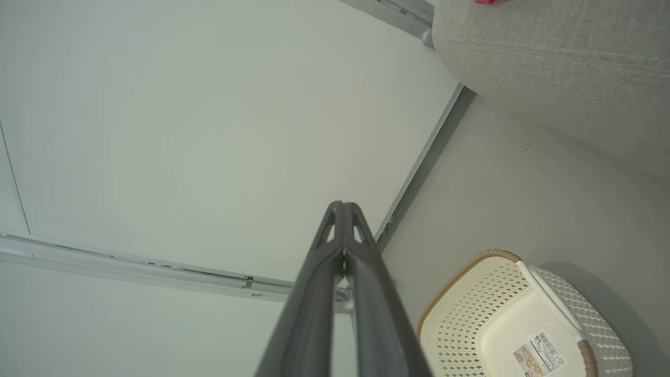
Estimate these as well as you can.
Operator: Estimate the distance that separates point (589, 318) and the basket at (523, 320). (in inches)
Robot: ~6.7 inches.
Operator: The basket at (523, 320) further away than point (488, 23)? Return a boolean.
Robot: True
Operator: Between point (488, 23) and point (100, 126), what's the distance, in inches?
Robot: ~36.4 inches.
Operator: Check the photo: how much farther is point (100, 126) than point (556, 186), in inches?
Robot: ~8.4 inches.
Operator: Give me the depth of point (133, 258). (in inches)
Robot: ~36.7 inches.
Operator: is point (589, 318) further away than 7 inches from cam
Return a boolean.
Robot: True
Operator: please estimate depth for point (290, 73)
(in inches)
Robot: ~26.4 inches.
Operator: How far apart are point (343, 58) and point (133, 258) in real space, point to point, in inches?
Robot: ~40.1 inches.
